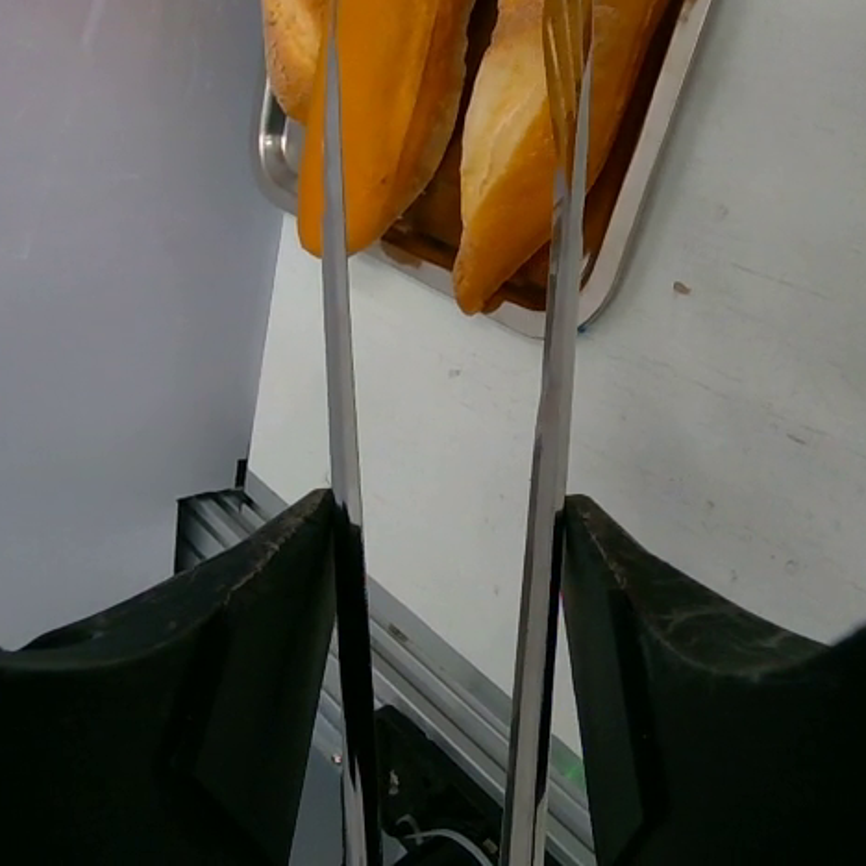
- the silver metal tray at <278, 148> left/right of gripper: left
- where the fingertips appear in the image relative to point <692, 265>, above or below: below
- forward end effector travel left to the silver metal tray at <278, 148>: 0.311 m
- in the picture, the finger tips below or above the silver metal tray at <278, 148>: below
